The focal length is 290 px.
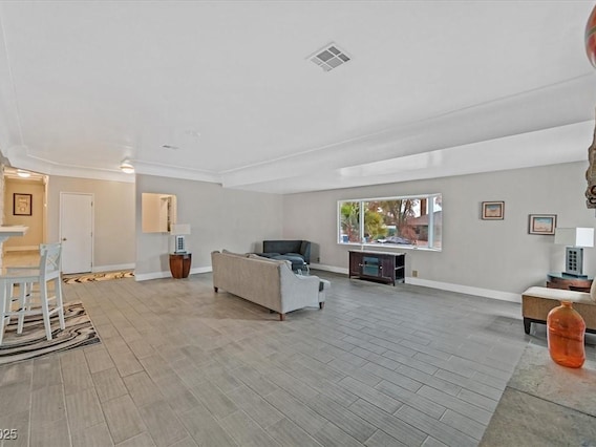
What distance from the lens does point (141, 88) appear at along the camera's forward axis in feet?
9.25

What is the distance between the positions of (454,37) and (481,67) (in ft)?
1.79

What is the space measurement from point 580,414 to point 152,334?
3.81 metres

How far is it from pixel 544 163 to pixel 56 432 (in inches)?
259

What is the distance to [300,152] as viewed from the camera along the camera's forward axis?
17.0 feet

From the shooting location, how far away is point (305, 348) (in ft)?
10.4

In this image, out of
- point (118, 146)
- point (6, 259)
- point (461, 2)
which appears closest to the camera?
point (461, 2)

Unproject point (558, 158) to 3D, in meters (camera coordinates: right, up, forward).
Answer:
(3.87, 0.96, 4.35)

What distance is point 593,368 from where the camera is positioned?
1.98m

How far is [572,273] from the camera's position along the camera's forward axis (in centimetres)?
434

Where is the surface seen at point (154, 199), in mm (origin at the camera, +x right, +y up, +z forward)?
(-3854, 633, 7688)

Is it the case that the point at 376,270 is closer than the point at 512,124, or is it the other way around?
the point at 512,124

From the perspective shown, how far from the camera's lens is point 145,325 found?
379 cm

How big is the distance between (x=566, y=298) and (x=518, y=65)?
2.78 m

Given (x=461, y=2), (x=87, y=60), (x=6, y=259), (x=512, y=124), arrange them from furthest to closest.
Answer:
(x=6, y=259) → (x=512, y=124) → (x=87, y=60) → (x=461, y=2)

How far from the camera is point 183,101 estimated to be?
311 centimetres

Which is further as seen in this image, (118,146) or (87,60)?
(118,146)

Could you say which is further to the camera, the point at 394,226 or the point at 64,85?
the point at 394,226

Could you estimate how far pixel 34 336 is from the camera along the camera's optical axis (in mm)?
3351

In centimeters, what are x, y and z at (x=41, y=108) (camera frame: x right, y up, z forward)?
(-300, 134, 333)

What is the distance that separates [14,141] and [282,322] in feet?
17.3

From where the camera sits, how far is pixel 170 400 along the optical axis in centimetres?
224

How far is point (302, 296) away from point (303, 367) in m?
1.57
